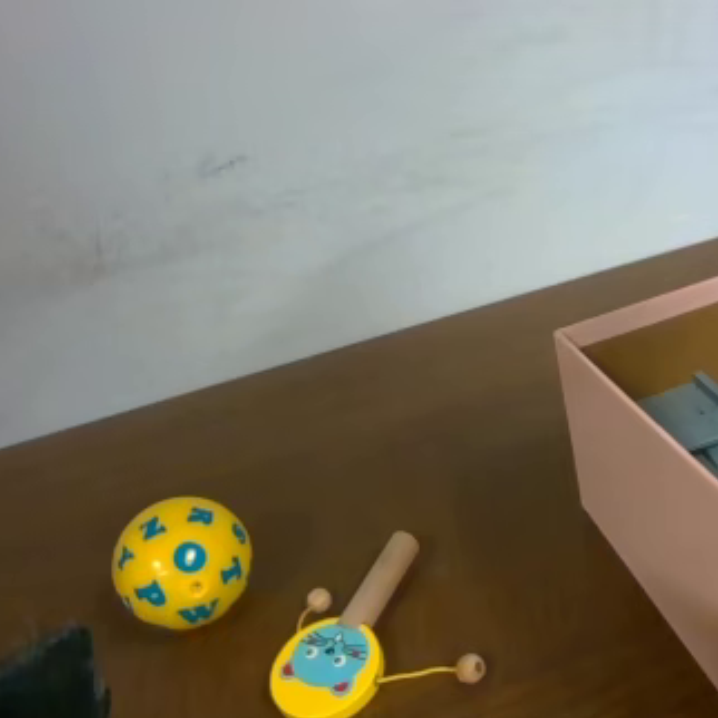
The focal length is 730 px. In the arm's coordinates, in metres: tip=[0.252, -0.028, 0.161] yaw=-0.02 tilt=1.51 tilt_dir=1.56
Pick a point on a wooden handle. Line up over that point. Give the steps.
Wooden handle: pixel (382, 578)
Going straight down, the gripper lands: below the picture
Gap right in the picture ≈ -0.069 m
Gap up in the picture ≈ 0.194 m
Picture right, in the arm's axes = (cos(yaw), sin(yaw)) = (cos(-0.02), sin(-0.02)) = (1.000, -0.020)
Picture up, in the arm's axes = (-sin(yaw), cos(yaw)) = (0.020, 1.000)
Move = gap right × picture right + gap up × picture up = -0.069 × (1.000, -0.020) + 0.194 × (0.020, 1.000) = (-0.065, 0.195) m
New position = tip + move = (0.252, -0.028) + (-0.065, 0.195) = (0.187, 0.167) m
Length of the move = √((-0.065)² + 0.195²) = 0.206 m
Already lined up (within 0.02 m)? 0.206 ≥ 0.02, so no
